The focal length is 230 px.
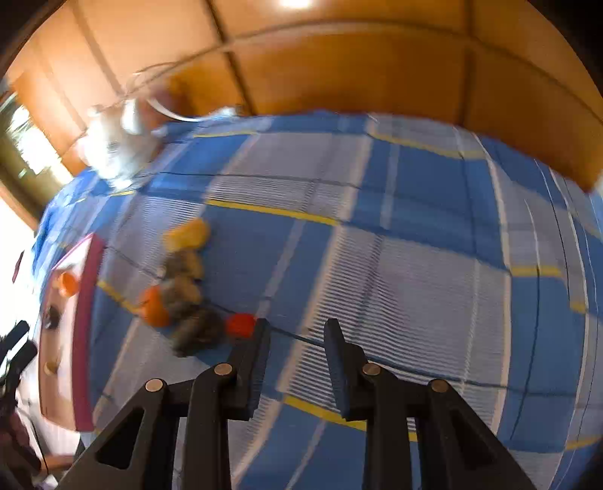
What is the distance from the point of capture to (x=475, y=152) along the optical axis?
0.696ft

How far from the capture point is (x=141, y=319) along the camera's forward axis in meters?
0.203

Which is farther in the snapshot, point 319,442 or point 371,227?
point 371,227

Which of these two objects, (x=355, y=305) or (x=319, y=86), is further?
(x=319, y=86)

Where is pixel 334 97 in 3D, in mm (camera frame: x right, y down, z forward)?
(64, -276, 310)

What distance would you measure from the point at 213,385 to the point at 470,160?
1.106ft

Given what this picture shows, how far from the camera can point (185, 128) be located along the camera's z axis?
0.423m

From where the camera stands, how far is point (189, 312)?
0.566ft

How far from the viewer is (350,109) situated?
0.322m

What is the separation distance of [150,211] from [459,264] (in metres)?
0.382

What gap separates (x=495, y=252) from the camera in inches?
6.34

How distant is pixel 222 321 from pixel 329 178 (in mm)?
182

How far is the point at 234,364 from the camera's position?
0.270 ft

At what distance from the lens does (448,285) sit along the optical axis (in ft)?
0.526

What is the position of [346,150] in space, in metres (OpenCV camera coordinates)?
(0.062, -0.140, 0.259)

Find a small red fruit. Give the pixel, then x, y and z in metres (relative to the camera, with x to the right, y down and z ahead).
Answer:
(240,325), at (-0.040, 0.045, 0.160)

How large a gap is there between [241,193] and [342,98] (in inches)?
9.54

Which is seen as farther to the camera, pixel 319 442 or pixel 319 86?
pixel 319 86
